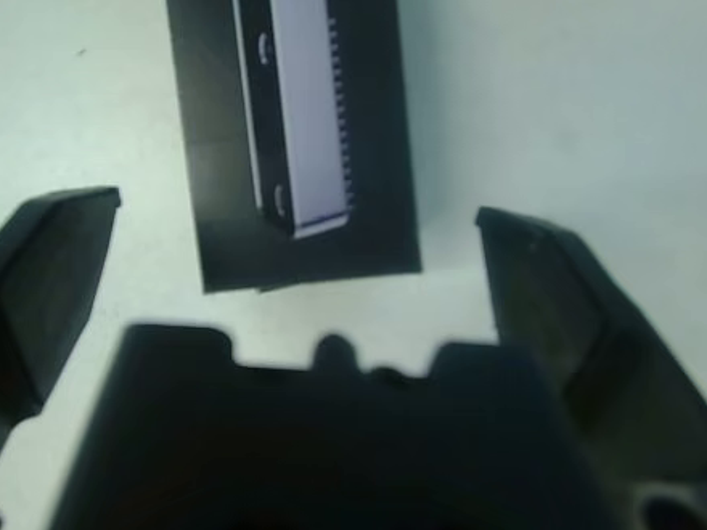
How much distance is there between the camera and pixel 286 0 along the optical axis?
114mm

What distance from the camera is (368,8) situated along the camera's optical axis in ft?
0.388

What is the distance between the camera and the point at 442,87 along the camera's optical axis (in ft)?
0.523

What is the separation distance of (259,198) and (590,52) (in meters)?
0.119

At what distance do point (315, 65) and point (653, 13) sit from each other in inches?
4.55

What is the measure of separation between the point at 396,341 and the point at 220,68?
0.350ft

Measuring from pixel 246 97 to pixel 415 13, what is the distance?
7.2 cm

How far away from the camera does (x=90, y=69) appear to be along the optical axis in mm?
157

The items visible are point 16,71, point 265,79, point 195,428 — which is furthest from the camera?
point 16,71

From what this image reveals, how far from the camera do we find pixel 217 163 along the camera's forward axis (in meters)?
0.121

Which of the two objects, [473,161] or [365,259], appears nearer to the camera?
[365,259]

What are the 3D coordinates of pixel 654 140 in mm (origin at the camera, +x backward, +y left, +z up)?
(-163, -97, 41)

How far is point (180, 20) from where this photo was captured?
0.116m

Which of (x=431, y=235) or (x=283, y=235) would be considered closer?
(x=283, y=235)

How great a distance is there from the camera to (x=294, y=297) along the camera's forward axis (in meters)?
0.169

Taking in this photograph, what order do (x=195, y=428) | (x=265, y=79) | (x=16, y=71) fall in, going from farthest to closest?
(x=16, y=71)
(x=265, y=79)
(x=195, y=428)

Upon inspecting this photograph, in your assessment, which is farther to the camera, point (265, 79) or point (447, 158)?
point (447, 158)

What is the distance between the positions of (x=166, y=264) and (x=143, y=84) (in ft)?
0.211

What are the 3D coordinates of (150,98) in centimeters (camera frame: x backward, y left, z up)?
(-15.8, 7.1, 5.9)

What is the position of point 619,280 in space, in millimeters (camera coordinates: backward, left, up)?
(-170, -88, -5)

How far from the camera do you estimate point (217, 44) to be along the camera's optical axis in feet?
0.381

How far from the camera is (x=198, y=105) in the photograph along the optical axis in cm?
11.9

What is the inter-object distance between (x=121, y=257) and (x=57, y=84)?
0.218 feet
